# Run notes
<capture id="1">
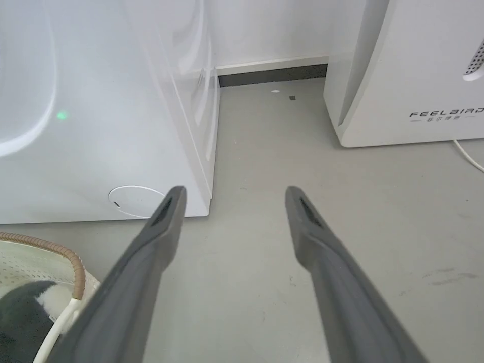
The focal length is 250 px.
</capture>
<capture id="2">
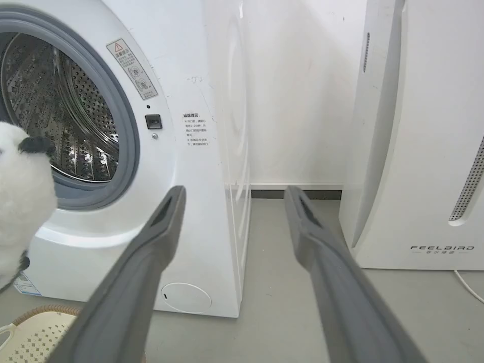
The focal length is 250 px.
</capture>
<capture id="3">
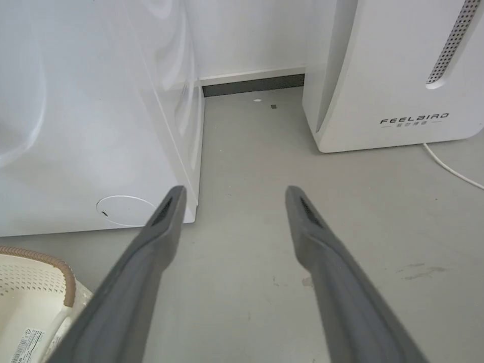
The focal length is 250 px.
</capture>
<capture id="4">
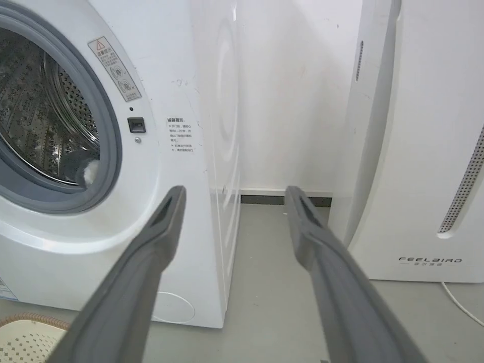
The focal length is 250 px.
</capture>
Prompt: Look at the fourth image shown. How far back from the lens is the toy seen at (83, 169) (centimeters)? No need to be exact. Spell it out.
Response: fifty centimetres

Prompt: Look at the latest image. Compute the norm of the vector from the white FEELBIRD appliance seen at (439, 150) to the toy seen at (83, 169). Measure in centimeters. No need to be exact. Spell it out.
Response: sixty-nine centimetres

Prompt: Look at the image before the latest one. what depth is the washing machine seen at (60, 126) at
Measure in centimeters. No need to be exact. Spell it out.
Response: thirty centimetres

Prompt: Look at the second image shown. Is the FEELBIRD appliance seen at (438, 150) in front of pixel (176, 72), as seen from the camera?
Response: no

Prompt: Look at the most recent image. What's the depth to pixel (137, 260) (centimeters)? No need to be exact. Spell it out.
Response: seven centimetres

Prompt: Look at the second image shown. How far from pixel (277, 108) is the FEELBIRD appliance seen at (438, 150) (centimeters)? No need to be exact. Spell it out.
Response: forty-eight centimetres

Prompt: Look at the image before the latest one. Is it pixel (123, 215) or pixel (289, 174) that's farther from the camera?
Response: pixel (289, 174)

